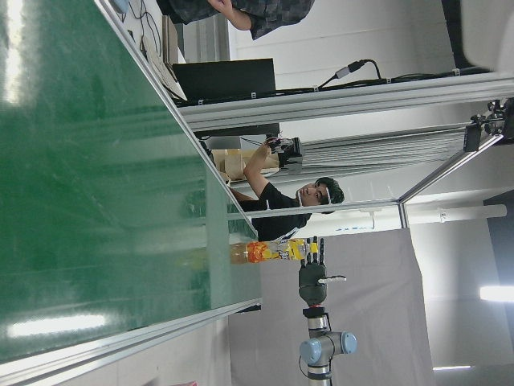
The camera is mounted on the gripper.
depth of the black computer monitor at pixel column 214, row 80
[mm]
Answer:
Looks like 1199 millimetres.
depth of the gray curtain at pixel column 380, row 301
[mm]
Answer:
1746 millimetres or so.
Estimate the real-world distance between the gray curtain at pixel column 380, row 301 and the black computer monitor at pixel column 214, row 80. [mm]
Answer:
It's about 1258 millimetres.
